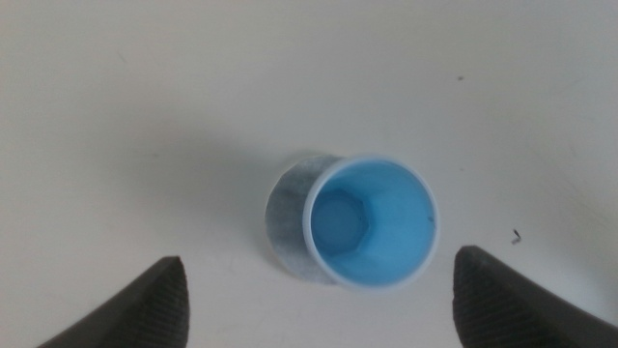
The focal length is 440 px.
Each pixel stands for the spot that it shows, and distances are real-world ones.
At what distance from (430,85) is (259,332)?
21.2 centimetres

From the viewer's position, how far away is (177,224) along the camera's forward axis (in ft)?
0.911

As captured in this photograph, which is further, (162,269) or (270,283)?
(270,283)

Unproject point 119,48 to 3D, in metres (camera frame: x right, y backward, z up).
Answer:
(-0.127, -0.286, 0.083)

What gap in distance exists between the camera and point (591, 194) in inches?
13.21

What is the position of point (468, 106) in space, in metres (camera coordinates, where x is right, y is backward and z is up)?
(0.117, -0.331, 0.052)

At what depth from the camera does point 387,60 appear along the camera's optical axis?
0.325 metres

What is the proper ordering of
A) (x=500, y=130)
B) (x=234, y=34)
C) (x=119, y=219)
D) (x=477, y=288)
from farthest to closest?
(x=500, y=130), (x=234, y=34), (x=119, y=219), (x=477, y=288)

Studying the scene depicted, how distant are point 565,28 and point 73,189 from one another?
38.5cm

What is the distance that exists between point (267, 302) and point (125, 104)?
0.156 meters

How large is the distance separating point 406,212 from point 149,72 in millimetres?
187

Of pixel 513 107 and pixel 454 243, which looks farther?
pixel 513 107

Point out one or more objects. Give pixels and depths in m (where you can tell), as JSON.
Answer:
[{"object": "cup", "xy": [372, 222], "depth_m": 0.284}, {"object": "mat", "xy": [288, 217]}]

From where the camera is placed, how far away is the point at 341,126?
0.308m

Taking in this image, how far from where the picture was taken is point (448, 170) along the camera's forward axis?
31.8 cm

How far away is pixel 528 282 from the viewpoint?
95 millimetres

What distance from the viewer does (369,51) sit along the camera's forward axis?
1.058ft

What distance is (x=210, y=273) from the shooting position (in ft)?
0.911
